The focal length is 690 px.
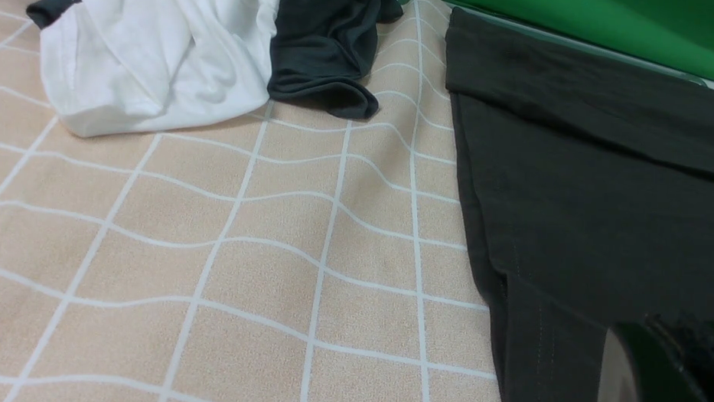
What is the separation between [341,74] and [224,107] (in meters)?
0.092

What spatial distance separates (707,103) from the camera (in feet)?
1.898

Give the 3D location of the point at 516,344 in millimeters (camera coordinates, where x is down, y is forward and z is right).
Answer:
(66, 312, 73)

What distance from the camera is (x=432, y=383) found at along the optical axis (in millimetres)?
285

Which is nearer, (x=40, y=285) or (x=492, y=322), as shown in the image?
(x=40, y=285)

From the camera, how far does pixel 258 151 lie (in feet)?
1.214

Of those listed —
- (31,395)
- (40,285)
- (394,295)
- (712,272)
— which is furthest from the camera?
(712,272)

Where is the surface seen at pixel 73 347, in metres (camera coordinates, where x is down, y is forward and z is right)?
(0.052, 0.255, -0.101)

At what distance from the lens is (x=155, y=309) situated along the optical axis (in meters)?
0.278

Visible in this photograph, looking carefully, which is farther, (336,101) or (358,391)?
(336,101)

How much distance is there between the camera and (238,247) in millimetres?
313

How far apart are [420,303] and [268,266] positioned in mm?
72

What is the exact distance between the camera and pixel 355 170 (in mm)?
372

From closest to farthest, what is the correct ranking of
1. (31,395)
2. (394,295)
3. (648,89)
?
(31,395) → (394,295) → (648,89)

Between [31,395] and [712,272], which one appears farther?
[712,272]

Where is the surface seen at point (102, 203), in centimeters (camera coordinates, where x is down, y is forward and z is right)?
(0.1, 31.6, -11.3)

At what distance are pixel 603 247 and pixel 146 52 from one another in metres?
0.275

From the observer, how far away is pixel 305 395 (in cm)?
26.4

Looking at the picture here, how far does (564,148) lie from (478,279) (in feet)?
0.541

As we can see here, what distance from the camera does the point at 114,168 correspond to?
0.337 m

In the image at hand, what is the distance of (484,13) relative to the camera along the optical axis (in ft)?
2.033

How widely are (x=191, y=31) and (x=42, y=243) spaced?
0.159 m

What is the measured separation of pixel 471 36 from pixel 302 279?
0.304 m
